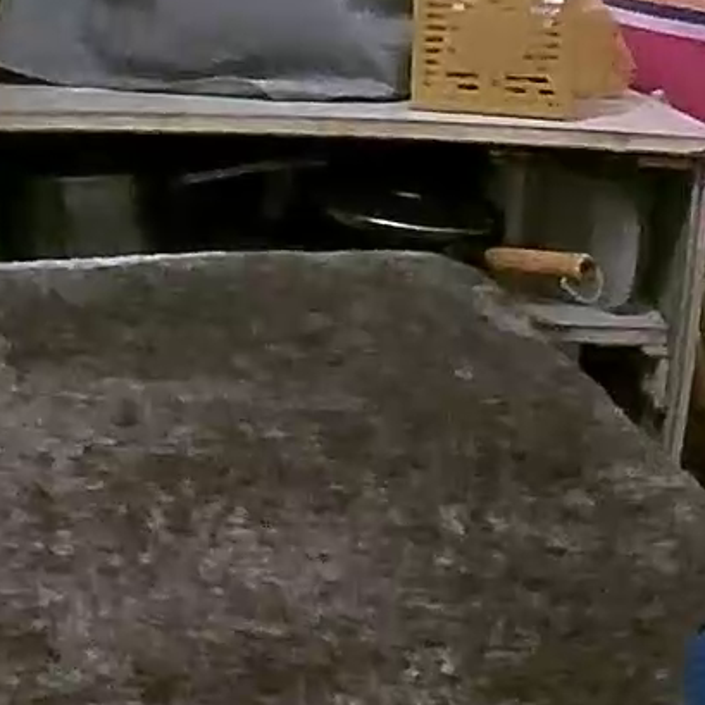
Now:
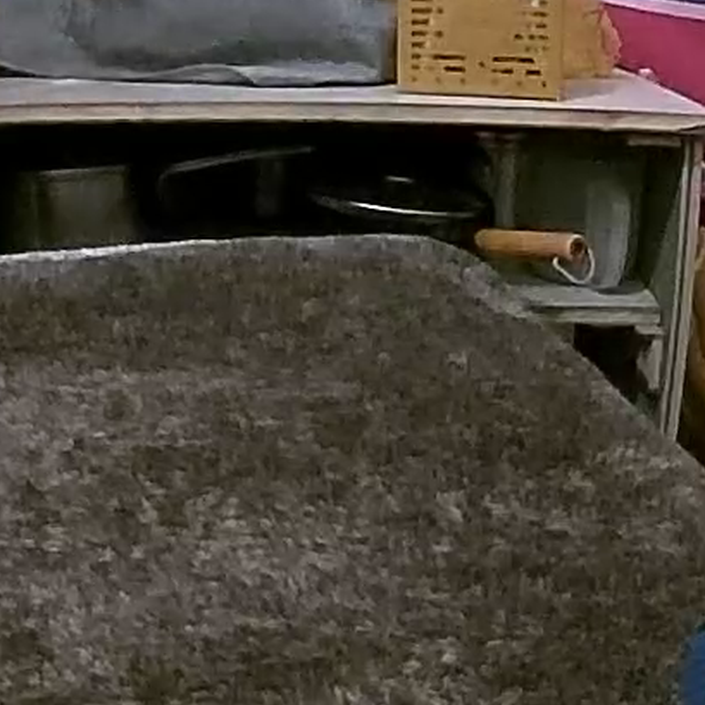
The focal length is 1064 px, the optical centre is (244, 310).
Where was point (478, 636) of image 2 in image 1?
[476, 647]
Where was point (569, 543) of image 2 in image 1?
[568, 558]
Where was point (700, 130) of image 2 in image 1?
out of view
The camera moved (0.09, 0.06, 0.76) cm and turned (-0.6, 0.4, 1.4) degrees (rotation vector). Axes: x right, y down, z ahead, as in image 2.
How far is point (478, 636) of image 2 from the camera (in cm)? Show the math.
In image 1: (476, 647)
Lens distortion: too large to triangulate
Estimated depth ≈ 28.7 cm
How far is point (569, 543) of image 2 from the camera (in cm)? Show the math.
In image 1: (568, 558)
Lens distortion: too large to triangulate
Estimated depth ≈ 32.7 cm
